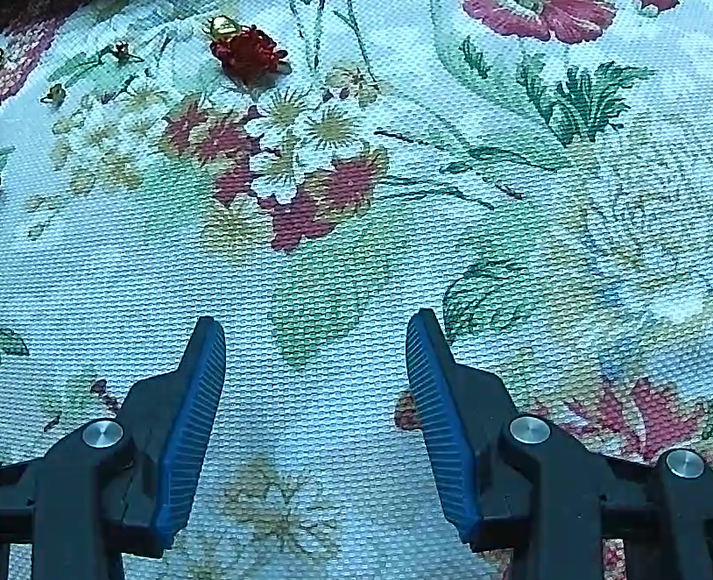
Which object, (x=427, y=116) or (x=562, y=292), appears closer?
(x=562, y=292)

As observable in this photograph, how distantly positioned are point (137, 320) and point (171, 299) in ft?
0.041

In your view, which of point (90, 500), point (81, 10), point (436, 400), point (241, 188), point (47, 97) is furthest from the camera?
point (81, 10)

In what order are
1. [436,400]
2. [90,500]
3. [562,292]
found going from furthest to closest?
[562,292], [436,400], [90,500]

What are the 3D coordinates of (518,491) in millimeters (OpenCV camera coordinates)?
(25, 32, 76)

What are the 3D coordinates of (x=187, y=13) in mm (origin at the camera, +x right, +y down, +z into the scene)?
(-71, -115, 196)

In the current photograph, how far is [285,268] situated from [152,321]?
4.3 cm

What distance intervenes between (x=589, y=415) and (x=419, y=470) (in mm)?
46

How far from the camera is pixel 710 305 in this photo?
0.133 metres

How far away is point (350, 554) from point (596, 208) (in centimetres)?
11.7

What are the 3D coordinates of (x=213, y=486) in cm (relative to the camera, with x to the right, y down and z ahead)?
(-3.6, 5.3, 13.3)

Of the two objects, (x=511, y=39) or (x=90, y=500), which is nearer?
(x=90, y=500)

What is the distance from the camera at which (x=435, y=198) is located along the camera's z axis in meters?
0.155

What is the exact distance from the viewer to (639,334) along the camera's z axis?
0.438ft

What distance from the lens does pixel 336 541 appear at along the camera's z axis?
126 millimetres

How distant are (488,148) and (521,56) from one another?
0.043 m

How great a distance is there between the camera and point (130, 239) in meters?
0.162

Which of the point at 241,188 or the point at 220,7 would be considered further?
the point at 220,7

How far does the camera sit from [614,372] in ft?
0.431

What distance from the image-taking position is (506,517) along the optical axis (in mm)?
72

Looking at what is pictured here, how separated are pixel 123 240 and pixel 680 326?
0.560ft

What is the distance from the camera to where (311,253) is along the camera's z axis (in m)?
0.153

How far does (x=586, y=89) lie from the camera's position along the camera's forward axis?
0.531 ft
